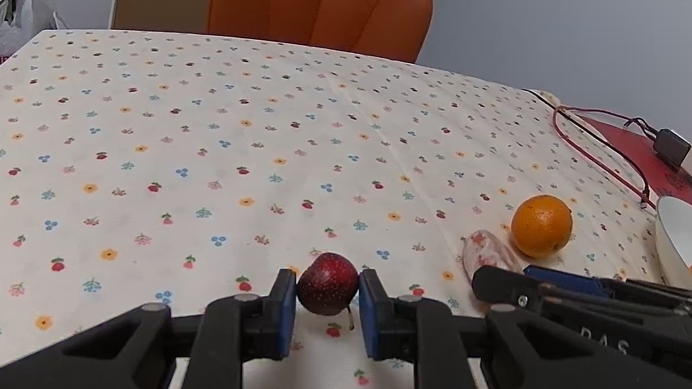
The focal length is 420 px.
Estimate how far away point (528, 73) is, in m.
1.291
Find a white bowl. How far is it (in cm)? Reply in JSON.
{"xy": [687, 236], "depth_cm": 32.9}
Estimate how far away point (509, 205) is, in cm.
30.8
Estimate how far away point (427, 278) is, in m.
0.224
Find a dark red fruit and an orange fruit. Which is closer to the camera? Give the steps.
Dark red fruit: pixel (327, 285), depth ≈ 14.7 cm
Orange fruit: pixel (542, 221), depth ≈ 24.5 cm
Compare the depths: 14.7 < 24.5
Closer to the camera: dark red fruit
